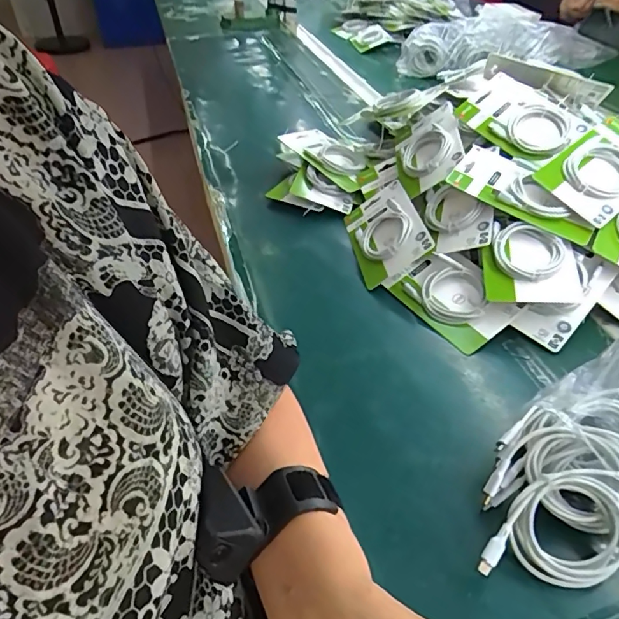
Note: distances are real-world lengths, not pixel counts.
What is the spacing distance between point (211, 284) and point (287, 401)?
4.37 inches

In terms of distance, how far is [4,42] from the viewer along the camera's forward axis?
196 millimetres

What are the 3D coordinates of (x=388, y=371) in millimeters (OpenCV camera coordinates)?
(85, 67, 529)

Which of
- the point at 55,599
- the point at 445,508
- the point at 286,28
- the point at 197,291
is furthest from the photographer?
the point at 286,28

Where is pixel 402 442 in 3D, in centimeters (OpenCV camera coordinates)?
(8.9, 12.7, 47.2)

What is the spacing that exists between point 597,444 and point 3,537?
0.414 m

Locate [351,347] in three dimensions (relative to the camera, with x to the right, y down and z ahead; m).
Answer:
(0.047, 0.042, 0.553)

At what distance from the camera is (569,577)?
0.369 meters

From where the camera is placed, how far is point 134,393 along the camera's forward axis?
220 millimetres

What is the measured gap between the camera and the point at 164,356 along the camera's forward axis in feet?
0.889

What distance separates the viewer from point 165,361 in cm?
27.3

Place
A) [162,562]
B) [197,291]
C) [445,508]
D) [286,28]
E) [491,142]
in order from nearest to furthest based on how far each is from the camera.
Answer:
[162,562] < [197,291] < [445,508] < [491,142] < [286,28]

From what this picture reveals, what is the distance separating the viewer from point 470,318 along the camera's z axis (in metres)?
0.576

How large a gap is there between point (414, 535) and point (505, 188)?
43.1cm

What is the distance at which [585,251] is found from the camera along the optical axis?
602mm

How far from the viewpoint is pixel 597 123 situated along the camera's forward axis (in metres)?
0.683

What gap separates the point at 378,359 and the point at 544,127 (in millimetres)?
418

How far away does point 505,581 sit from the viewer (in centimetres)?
38.3

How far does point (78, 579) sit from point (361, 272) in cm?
51.6

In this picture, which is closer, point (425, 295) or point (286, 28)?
point (425, 295)

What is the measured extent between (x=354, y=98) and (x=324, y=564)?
1.083 m

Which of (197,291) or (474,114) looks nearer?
(197,291)

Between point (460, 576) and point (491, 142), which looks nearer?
point (460, 576)
